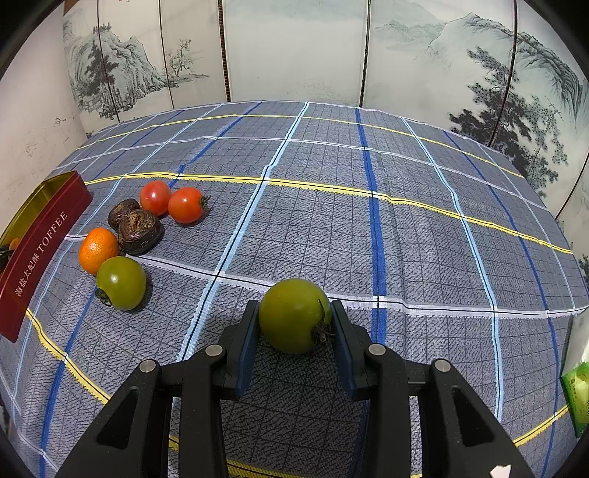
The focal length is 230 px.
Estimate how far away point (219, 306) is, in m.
0.129
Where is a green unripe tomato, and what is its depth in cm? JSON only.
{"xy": [292, 314], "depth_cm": 9.4}
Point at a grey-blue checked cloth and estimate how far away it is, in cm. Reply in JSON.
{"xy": [405, 239], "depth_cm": 16.2}
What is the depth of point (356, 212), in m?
0.181
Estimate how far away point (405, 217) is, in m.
0.178
